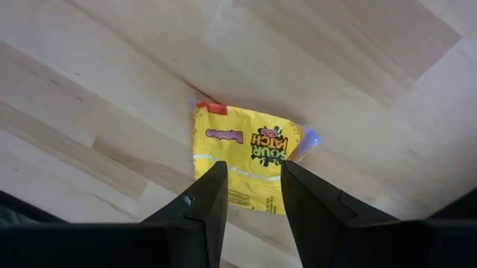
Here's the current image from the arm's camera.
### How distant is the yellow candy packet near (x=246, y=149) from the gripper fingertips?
approx. 3 cm

